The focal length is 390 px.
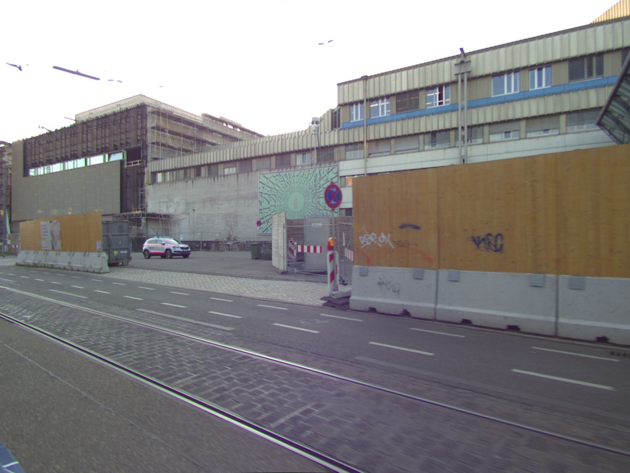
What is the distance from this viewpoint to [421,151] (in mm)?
34309

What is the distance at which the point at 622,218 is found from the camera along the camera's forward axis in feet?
20.8

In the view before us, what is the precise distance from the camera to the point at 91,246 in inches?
771

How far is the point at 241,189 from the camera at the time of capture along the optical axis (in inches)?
1702

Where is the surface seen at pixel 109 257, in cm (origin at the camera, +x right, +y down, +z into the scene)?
(-1192, 118, 2209)

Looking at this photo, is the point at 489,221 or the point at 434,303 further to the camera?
the point at 434,303

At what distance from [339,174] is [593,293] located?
104 feet

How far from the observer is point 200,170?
4645 cm

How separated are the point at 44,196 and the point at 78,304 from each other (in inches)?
2606

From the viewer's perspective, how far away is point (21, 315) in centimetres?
781

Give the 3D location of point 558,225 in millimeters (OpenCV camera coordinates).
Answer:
(4028, -175, 6817)

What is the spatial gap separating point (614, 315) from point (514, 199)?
2.27 meters

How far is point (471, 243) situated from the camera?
7.66 m

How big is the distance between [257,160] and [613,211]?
1514 inches

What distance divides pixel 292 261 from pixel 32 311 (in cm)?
1104

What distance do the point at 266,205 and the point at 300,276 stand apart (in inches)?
1034

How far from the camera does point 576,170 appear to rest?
21.8ft

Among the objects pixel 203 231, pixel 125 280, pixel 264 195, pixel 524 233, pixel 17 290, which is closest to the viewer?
pixel 524 233

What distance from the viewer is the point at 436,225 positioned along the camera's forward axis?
318 inches

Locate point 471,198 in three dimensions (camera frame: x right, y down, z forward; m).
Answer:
(2.95, -0.69, 7.63)

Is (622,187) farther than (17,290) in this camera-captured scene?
No

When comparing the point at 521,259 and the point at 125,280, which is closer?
the point at 521,259

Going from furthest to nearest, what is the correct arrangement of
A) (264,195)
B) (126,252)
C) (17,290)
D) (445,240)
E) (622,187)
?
(264,195)
(126,252)
(17,290)
(445,240)
(622,187)
